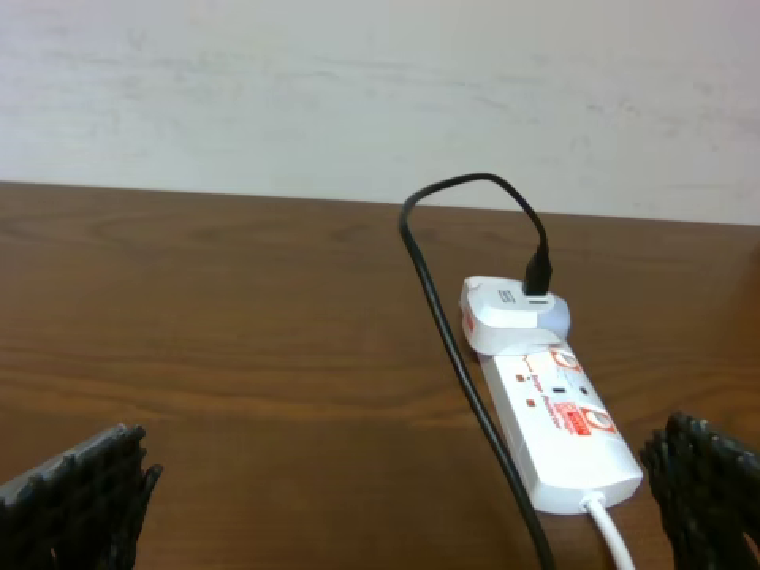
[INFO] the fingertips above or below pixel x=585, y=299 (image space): Below.
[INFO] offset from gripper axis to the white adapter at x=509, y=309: 82 mm to the right / 90 mm down.
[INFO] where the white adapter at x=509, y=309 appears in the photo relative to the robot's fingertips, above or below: Above.
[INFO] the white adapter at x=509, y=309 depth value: 347 mm.
